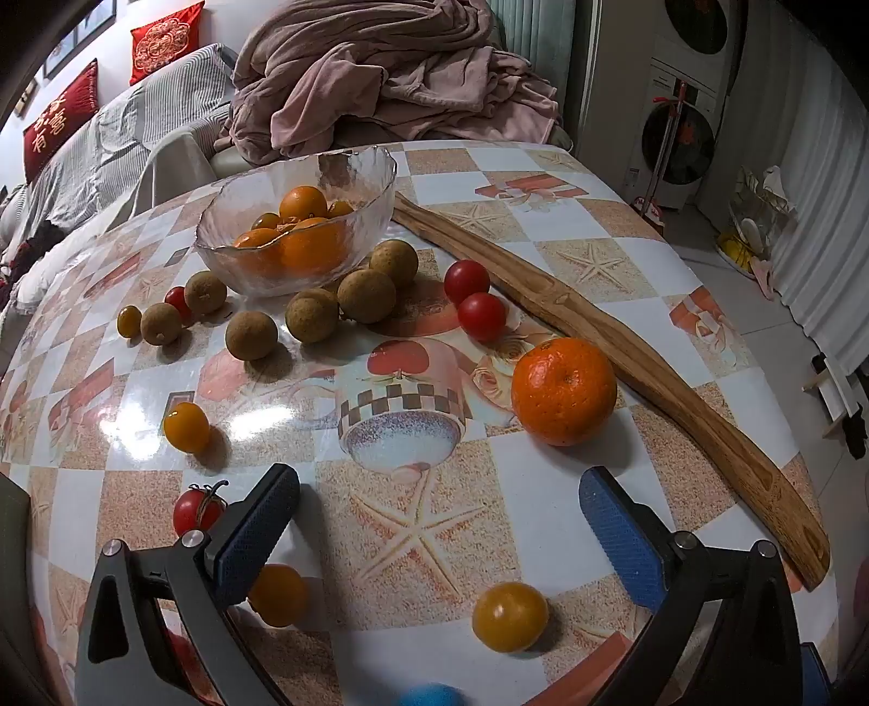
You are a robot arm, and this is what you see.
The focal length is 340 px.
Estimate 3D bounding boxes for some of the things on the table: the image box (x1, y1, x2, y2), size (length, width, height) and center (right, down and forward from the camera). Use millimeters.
brown longan fruit: [285, 288, 339, 344], [23, 17, 23], [-53, -14, 143] mm
red cherry tomato: [457, 293, 507, 341], [19, 15, 17], [20, -14, 146] mm
brown longan fruit: [337, 269, 397, 324], [26, 16, 23], [-31, -24, 151] mm

